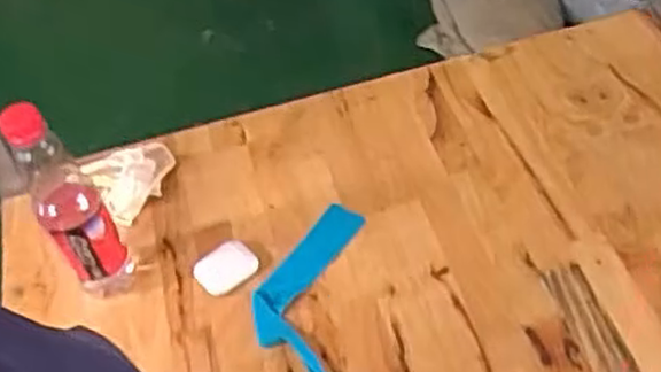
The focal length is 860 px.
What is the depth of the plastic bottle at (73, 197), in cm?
73.5
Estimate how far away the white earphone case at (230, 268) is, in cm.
79.3
